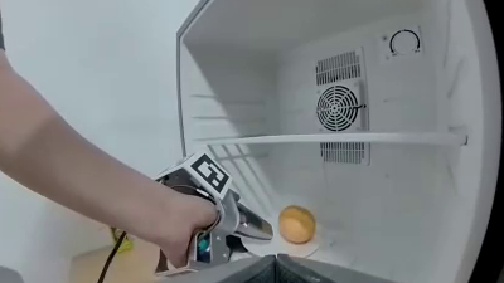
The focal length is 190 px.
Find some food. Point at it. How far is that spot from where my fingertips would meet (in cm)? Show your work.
Where the fingertips would meet: pixel (267, 248), depth: about 10.7 cm
Food: pixel (297, 224), depth: about 32.8 cm
Forward = object depth - fingertip depth = 32.8 - 10.7 = 22.1 cm
Right of the fingertips: about 4.0 cm
Down from the fingertips: about 6.4 cm
Total distance = sqrt(forward^2 + right^2 + down^2) = sqrt(22.1^2 + 4.0^2 + 6.4^2) = 23.4 cm
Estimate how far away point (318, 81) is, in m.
0.338
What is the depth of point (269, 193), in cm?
44.2
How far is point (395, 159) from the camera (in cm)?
26.7
